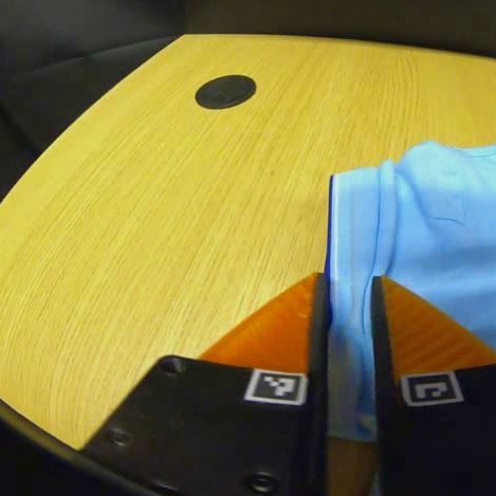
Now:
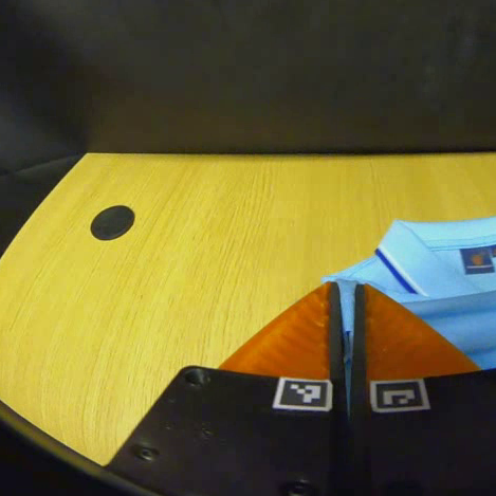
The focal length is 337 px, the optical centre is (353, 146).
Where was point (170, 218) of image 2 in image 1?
[305, 88]
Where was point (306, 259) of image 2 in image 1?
[477, 141]
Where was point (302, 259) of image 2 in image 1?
[474, 141]
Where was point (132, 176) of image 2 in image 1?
[248, 51]
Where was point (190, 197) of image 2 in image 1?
[329, 73]
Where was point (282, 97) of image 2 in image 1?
out of view
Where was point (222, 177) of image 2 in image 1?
[363, 59]
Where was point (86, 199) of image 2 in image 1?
[186, 72]
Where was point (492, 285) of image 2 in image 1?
out of view
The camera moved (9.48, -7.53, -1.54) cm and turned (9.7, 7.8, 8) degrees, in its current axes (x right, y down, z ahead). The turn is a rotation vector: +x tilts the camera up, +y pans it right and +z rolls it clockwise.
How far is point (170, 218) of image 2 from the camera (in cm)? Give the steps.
Same point in image 1: (305, 88)
Lens distortion: too large to triangulate
Depth by eye ≈ 27.8 cm
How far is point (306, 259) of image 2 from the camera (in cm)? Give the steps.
Same point in image 1: (477, 141)
Lens distortion: too large to triangulate
Depth by eye ≈ 24.9 cm
